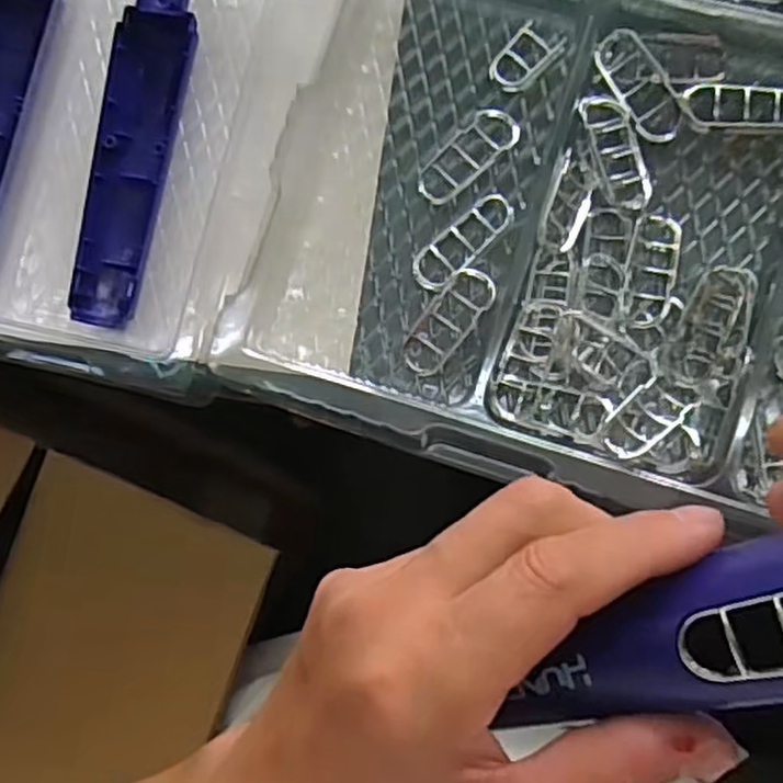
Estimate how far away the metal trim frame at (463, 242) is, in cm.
35.6
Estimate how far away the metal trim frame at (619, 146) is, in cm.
34.8
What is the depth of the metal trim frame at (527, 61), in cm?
36.2
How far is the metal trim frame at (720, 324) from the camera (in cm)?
33.7
